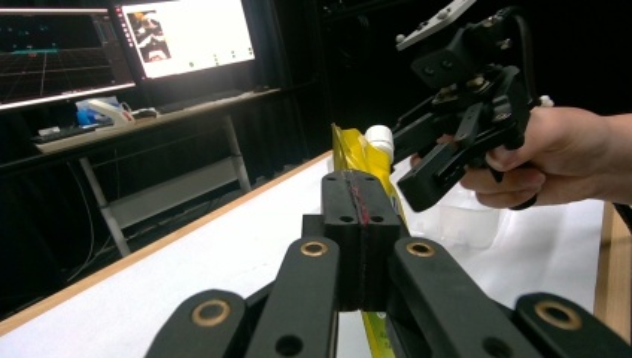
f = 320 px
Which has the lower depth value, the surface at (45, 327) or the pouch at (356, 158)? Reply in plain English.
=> Of the surface at (45, 327) and the pouch at (356, 158), the lower depth value goes to the pouch at (356, 158).
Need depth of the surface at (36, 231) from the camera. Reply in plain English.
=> Seen from the camera, the surface at (36, 231) lies at a depth of 133.3 centimeters.
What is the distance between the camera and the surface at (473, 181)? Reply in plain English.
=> From the lens, the surface at (473, 181) is about 25.3 centimeters away.
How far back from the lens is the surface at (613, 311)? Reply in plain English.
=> The camera is separated from the surface at (613, 311) by 26.6 centimeters.
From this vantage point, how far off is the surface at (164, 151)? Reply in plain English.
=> Measured from the camera, the surface at (164, 151) is 171.4 centimeters away.
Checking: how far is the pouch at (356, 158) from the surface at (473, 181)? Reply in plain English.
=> The segment joining the pouch at (356, 158) and the surface at (473, 181) has a length of 13.9 centimeters.
